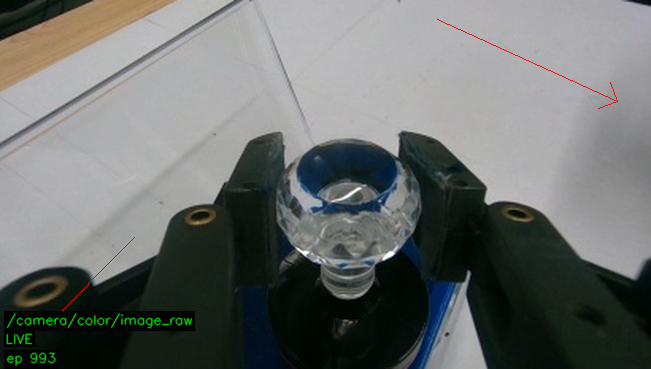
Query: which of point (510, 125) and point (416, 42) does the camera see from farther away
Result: Point (416, 42).
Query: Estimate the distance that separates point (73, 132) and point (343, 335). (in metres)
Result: Around 0.206 m.
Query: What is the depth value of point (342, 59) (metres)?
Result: Around 0.261 m.
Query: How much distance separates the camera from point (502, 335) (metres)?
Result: Around 0.067 m.
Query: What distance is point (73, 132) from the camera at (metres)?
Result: Around 0.207 m.
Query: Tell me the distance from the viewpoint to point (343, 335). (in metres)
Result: Around 0.099 m.
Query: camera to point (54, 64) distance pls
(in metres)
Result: Around 0.244 m.
